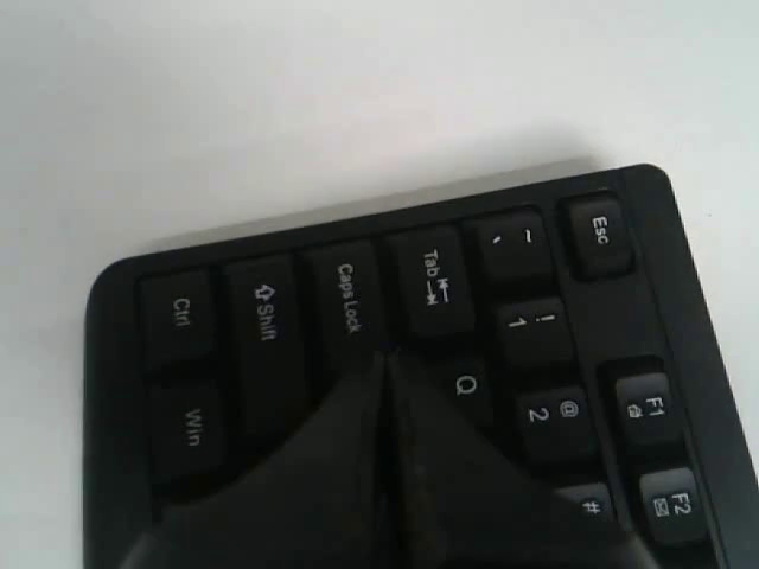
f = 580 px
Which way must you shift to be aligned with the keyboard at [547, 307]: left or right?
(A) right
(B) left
(A)
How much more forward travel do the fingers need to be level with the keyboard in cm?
1.2 cm
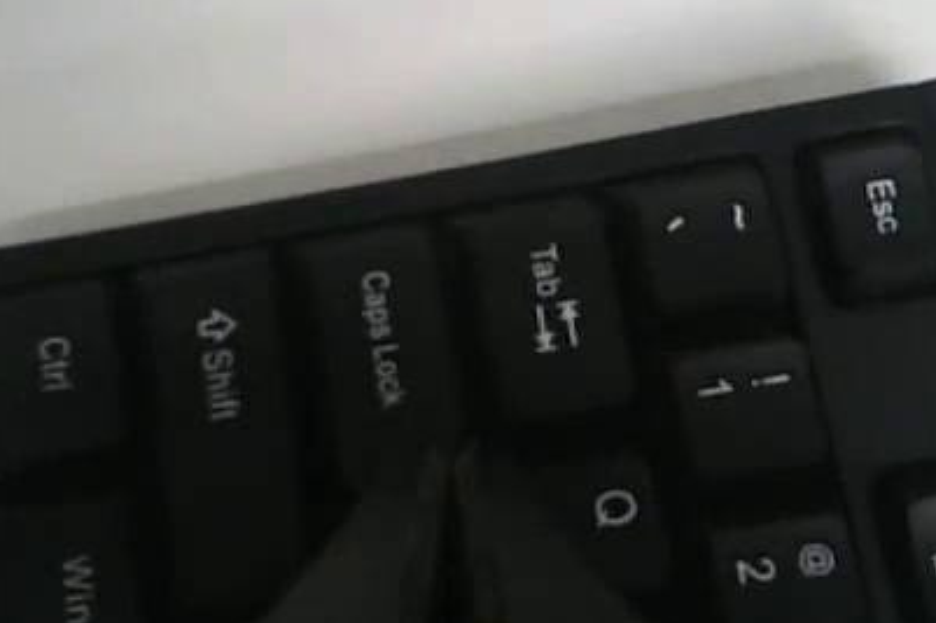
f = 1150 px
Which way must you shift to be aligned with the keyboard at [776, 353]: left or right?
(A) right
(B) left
(A)
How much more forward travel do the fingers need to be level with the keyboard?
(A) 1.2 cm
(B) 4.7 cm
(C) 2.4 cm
(A)
